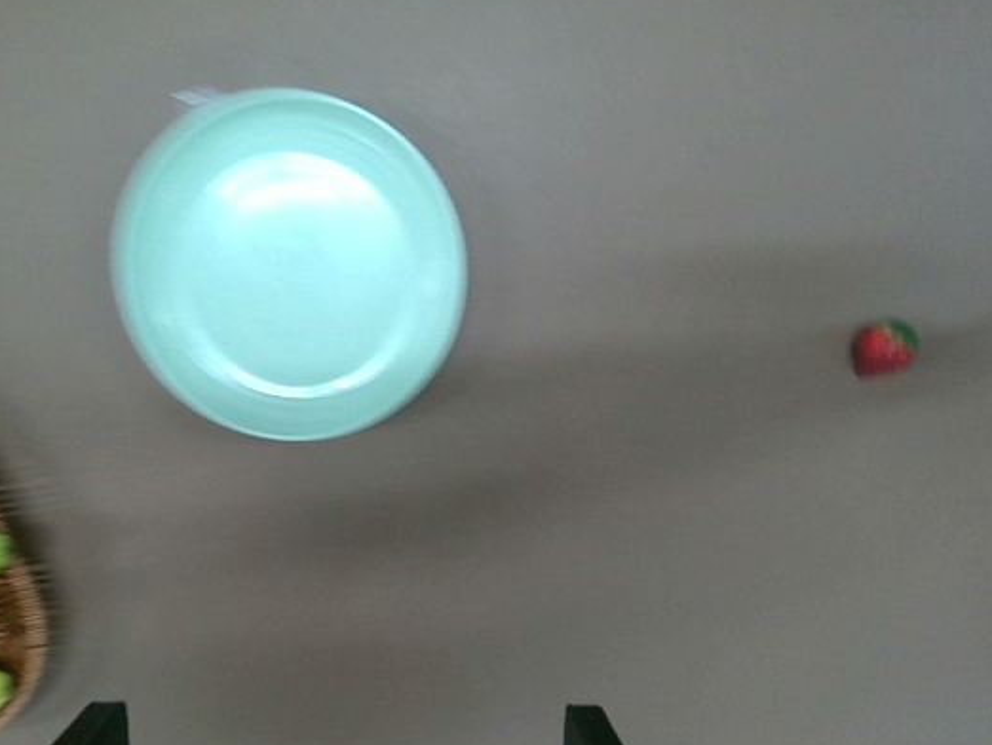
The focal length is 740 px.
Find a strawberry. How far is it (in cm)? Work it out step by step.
Position in the image: (886, 344)
Edges: (880, 321), (889, 374)
Size in the image = sqrt((889 - 880)^2 + (374 - 321)^2) = 54 px
Real size ≈ 3.3 cm
Depth = focal length * real size / size in the image = 740 * 3.3 / 54 = 45.2 cm
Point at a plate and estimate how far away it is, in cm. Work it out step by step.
Position in the image: (291, 261)
Edges: (288, 90), (288, 439)
Size in the image = 439 - 90 = 349 px
Real size ≈ 20.0 cm
Depth = focal length * real size / size in the image = 740 * 20.0 / 349 = 42.4 cm
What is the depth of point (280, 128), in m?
0.416
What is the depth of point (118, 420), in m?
0.473
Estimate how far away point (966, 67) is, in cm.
41.6
